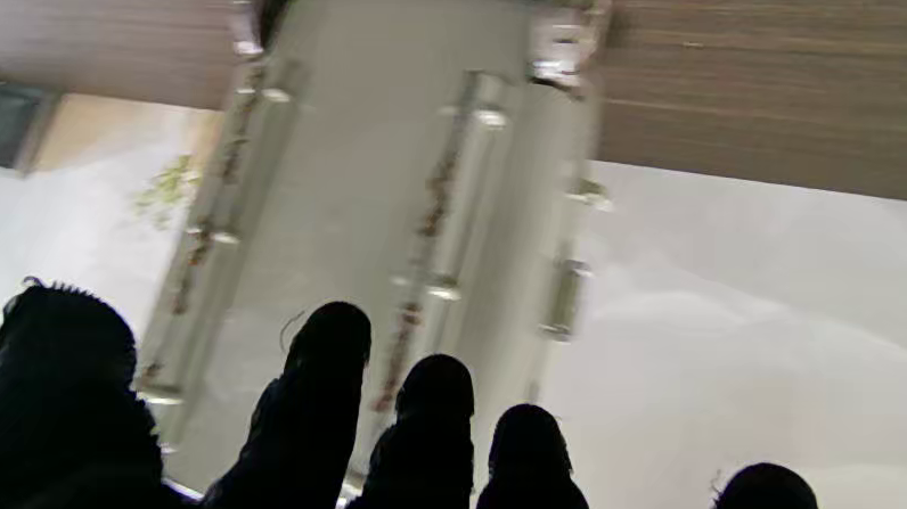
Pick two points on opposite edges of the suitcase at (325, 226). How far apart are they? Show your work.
Real span ~ 17.2 cm
Edge pixels: (189, 216), (572, 245)
Span in pixels = sqrt((572 - 189)**2 + (245 - 216)**2) = 384 px
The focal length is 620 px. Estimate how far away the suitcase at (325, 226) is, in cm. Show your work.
Depth = focal length * real span / span in pixels = 620 * 17.2 / 384 = 27.8 cm
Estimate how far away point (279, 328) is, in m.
0.261
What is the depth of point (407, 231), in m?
0.257
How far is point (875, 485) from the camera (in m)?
0.360
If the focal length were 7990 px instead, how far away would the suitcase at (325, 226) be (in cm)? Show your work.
Depth = focal length * real span / span in pixels = 7990 * 17.2 / 384 = 357.9 cm
